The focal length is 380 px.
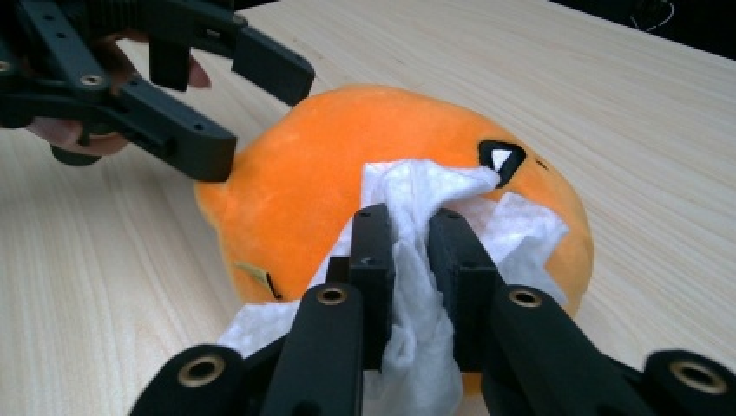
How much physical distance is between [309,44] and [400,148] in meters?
0.31

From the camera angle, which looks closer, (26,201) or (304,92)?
(304,92)

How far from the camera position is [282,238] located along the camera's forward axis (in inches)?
4.48

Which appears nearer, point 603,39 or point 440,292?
point 440,292

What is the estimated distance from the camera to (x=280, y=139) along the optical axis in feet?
0.47

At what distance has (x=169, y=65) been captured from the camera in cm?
19.1

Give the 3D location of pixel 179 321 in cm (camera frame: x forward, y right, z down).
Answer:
(18.1, -9.0, 5.5)

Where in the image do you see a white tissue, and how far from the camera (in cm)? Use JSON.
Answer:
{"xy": [417, 260], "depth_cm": 8.6}

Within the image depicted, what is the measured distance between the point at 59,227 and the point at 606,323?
30.3cm

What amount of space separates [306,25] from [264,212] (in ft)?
1.22

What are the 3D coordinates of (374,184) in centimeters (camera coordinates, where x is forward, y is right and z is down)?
(11.3, 0.2, -0.7)

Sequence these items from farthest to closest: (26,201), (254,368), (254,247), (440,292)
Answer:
(26,201) → (254,247) → (440,292) → (254,368)

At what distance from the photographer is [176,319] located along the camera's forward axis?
0.18 m

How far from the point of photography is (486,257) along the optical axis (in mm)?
76

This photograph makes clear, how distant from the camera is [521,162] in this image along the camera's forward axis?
0.12 m

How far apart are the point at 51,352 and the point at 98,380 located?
0.03 meters

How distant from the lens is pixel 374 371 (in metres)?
0.08

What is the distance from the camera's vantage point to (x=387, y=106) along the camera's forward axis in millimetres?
145
